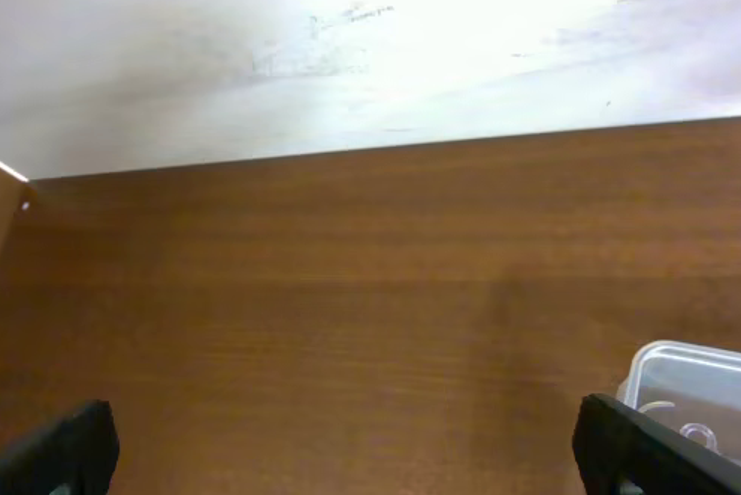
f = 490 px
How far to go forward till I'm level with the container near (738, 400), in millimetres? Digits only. 183
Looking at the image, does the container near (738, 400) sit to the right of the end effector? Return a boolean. True
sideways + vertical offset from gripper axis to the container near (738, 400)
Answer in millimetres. right: 269; down: 166
